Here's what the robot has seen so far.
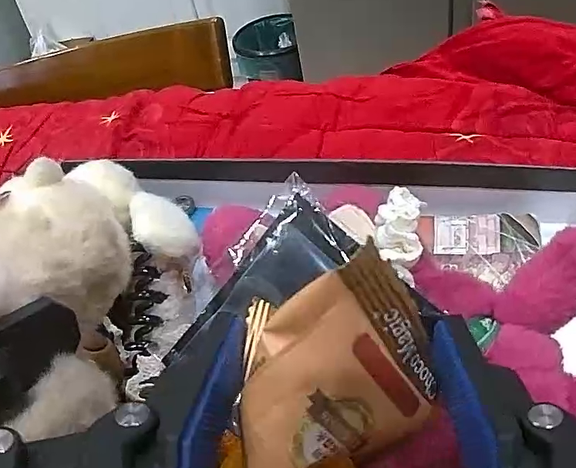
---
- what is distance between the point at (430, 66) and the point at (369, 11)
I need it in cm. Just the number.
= 79.2
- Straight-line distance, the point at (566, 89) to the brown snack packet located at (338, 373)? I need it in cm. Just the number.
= 27.1
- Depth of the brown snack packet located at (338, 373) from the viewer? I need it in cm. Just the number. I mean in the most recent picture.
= 9.2
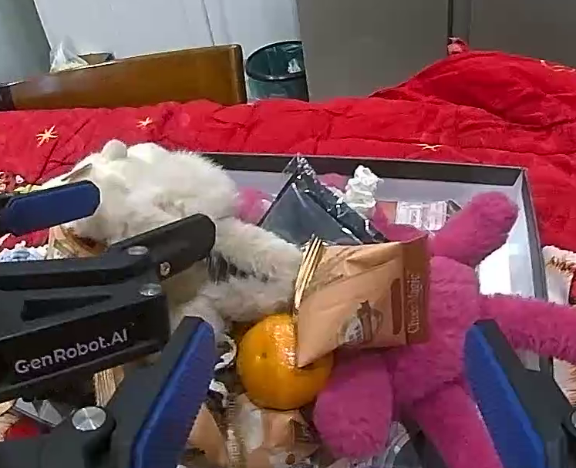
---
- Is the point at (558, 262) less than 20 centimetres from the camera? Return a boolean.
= False
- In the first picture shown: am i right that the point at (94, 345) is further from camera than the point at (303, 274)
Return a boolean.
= True
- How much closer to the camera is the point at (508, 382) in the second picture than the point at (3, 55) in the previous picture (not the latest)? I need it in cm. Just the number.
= 172.1
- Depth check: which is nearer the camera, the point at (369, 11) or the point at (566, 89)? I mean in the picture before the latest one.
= point at (566, 89)
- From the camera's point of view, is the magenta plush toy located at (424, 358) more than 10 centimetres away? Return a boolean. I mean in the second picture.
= True
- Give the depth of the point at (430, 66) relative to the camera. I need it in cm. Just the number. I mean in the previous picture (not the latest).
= 32.2
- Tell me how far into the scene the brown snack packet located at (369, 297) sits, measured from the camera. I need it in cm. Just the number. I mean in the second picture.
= 15.7
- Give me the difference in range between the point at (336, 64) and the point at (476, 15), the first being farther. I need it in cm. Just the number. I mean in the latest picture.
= 22.4
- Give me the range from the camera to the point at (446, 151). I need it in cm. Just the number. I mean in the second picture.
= 34.6
